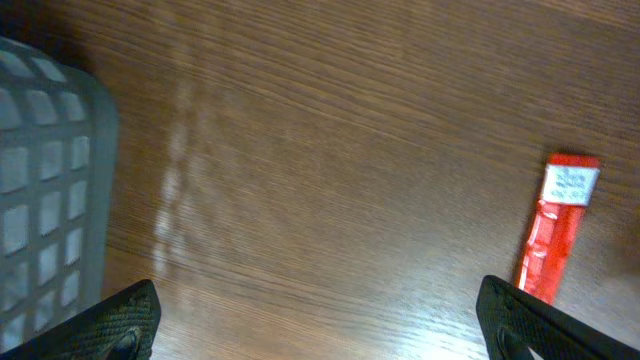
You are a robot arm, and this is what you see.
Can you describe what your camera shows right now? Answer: I see a brown wood-grain surface with a slim, shiny red item with a white band near its top lying on the right. A grey-green basket with a grid of openings is partly in view on the left. My dark gripper fingers show at the bottom corners.
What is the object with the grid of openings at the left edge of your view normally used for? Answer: Holding or storing items
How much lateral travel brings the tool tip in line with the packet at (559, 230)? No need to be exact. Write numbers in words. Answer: right by seventeen centimetres
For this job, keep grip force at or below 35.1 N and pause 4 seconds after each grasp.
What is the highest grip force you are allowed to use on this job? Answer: The highest grip force I may use is 35.1 N.
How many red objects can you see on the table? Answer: There is one red object on the table.
